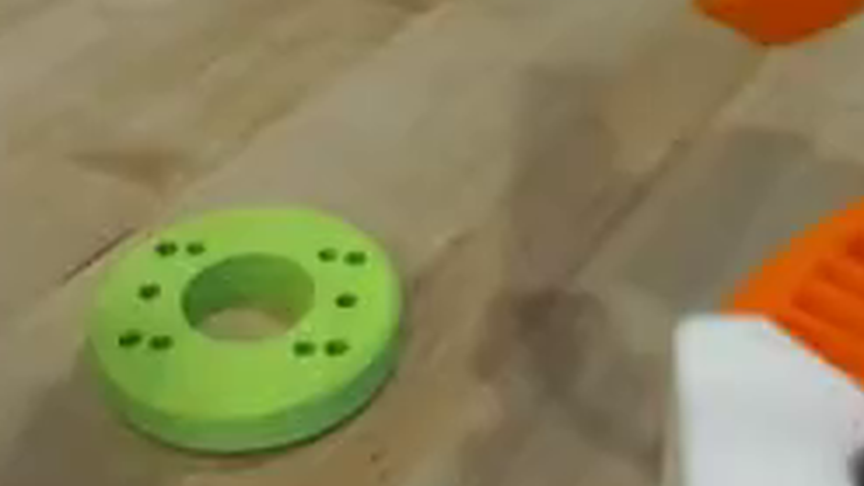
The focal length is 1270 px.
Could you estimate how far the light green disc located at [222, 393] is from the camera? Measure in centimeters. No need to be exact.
35 cm.

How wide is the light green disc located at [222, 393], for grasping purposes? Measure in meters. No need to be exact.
0.08 m.

